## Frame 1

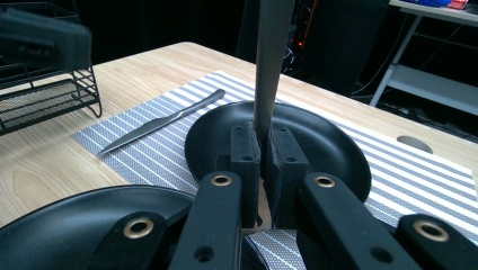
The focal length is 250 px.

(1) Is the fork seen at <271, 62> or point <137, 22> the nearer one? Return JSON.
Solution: {"result": "fork seen at <271, 62>"}
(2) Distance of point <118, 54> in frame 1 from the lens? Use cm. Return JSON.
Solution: {"result_cm": 113.9}
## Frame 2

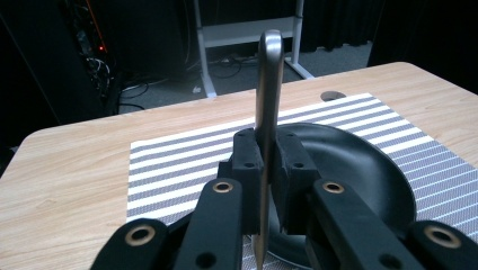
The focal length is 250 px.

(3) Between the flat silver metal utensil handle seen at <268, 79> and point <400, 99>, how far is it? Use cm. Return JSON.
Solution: {"result_cm": 47.2}
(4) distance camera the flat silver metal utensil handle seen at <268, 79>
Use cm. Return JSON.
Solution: {"result_cm": 8.8}
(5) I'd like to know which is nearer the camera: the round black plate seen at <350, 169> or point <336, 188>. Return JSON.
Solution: {"result": "point <336, 188>"}
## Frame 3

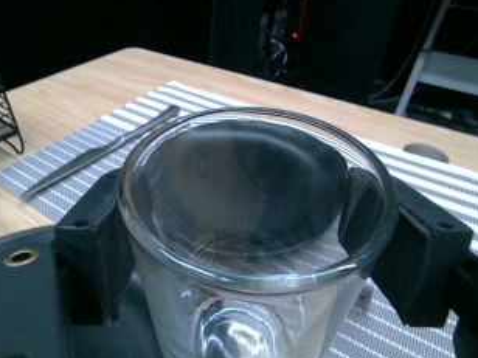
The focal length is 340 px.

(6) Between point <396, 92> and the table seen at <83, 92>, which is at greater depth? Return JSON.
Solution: {"result": "point <396, 92>"}
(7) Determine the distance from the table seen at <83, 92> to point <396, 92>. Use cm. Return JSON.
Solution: {"result_cm": 175.5}
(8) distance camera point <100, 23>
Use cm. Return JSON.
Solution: {"result_cm": 127.1}
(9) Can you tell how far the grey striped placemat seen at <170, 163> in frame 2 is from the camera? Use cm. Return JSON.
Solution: {"result_cm": 35.1}
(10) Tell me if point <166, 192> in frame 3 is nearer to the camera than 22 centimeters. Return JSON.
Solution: {"result": true}
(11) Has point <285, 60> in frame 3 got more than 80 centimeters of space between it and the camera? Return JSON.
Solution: {"result": true}
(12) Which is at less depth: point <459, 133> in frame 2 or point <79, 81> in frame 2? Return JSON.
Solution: {"result": "point <459, 133> in frame 2"}
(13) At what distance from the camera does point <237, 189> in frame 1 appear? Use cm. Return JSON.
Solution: {"result_cm": 6.5}
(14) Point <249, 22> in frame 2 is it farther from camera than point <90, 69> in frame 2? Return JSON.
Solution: {"result": true}
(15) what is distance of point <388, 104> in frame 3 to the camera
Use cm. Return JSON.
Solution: {"result_cm": 183.6}
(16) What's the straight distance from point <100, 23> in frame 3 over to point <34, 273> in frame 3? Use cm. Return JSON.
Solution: {"result_cm": 145.2}
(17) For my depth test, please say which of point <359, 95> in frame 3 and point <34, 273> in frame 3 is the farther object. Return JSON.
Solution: {"result": "point <359, 95> in frame 3"}
